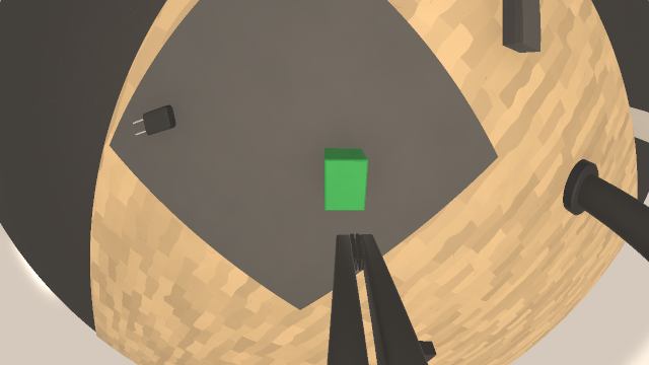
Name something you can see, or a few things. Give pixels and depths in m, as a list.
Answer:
- block (345, 178): 0.196 m
- charger (158, 120): 0.196 m
- cube (428, 349): 0.340 m

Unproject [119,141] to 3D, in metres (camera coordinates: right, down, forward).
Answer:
(-0.243, -0.049, 0.218)

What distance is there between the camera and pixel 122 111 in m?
0.207

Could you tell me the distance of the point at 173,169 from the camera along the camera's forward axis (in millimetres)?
232

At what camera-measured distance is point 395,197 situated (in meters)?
0.247

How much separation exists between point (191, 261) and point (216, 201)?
0.357ft

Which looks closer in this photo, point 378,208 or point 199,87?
point 199,87

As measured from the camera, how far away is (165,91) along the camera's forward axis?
201 mm

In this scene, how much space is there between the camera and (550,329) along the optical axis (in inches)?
16.89

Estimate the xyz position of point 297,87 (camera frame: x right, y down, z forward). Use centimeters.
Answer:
(-2.4, -8.4, 20.6)

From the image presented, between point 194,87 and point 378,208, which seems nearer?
point 194,87

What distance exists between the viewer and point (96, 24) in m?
0.830

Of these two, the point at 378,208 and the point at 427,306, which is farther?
the point at 427,306

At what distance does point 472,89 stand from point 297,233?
0.785 feet

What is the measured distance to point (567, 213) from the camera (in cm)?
26.7

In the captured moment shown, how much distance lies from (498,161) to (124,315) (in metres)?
0.717

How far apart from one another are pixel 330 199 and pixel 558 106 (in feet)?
1.050

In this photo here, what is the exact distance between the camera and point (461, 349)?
38.9cm
